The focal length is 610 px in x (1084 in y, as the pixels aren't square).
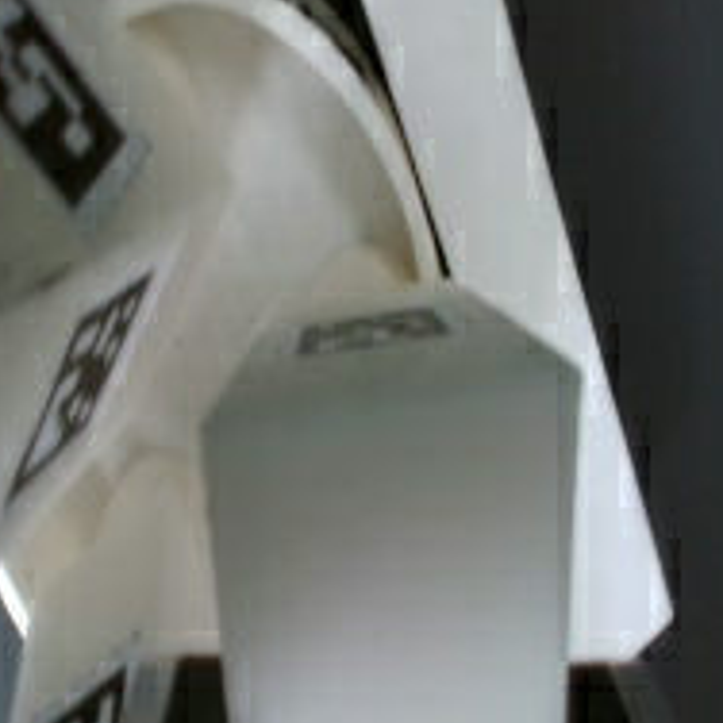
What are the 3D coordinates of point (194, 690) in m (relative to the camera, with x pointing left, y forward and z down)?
(0.024, 0.085, 0.026)

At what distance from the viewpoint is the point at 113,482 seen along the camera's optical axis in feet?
0.486

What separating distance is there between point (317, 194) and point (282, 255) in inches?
0.45

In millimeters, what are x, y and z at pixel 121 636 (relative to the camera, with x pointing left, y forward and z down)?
(46, 116, 30)

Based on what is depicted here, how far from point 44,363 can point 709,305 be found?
15.1 centimetres

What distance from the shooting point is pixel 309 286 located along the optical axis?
140 mm

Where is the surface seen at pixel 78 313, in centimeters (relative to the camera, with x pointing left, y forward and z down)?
(3.4, 7.2, -0.3)

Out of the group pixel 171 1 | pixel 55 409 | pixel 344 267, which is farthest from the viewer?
pixel 344 267

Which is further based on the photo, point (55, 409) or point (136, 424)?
point (136, 424)

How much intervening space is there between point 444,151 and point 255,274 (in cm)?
4.9

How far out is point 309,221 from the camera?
13.7cm

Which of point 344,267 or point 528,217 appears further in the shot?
point 344,267

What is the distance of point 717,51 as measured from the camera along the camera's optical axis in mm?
140

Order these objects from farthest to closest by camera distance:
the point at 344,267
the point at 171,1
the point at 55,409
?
the point at 344,267 → the point at 171,1 → the point at 55,409

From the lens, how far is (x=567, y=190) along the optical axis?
146mm

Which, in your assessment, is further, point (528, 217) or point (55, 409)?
point (528, 217)

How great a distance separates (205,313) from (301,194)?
28 mm

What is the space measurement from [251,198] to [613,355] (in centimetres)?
9.4

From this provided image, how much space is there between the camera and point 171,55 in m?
0.120

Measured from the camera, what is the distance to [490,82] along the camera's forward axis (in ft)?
0.361

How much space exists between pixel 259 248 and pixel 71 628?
5.9 centimetres

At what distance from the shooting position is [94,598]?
0.411ft

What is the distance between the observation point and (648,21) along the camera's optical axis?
0.138 meters
